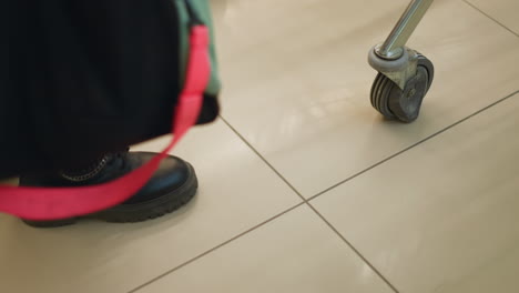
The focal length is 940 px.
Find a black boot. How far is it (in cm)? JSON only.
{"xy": [138, 205], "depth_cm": 139.4}
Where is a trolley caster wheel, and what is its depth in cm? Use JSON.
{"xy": [405, 97], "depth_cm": 152.4}
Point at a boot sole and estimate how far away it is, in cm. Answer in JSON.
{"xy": [136, 208], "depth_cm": 139.3}
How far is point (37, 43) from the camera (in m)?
0.932
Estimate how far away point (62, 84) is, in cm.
94.5
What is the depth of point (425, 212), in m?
1.432
